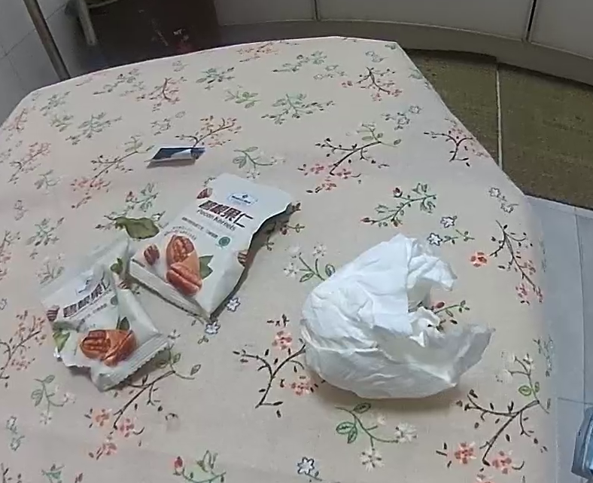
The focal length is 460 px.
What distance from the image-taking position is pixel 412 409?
21.1cm

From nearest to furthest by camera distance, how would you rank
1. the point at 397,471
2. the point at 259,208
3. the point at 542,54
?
the point at 397,471 → the point at 259,208 → the point at 542,54

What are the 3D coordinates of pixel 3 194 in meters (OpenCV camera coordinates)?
(-0.285, -0.068, 0.392)

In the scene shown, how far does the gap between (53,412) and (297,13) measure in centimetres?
84.8

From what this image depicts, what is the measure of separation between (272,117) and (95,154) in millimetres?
160

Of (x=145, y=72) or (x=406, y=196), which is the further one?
(x=145, y=72)

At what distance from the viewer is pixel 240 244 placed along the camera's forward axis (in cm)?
27.4

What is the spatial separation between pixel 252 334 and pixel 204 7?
0.723 meters

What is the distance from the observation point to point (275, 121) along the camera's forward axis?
37.1cm

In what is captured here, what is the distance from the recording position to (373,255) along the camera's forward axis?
218 millimetres

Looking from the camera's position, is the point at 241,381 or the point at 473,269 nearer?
the point at 241,381

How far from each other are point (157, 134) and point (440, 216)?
0.810ft

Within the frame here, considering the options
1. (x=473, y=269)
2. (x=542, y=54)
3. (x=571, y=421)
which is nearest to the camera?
(x=473, y=269)

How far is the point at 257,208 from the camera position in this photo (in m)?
0.291

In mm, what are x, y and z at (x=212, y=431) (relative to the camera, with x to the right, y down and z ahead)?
(-45, 94, 221)

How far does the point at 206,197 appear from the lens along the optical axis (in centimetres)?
30.9

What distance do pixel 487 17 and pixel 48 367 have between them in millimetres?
864

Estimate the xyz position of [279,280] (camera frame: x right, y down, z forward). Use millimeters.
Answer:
(-10, 23, 271)

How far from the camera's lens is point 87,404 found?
244mm

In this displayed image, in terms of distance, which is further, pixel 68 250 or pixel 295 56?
pixel 295 56

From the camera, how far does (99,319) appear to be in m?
0.258

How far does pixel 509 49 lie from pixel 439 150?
25.43 inches

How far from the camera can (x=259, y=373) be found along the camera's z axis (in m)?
0.237
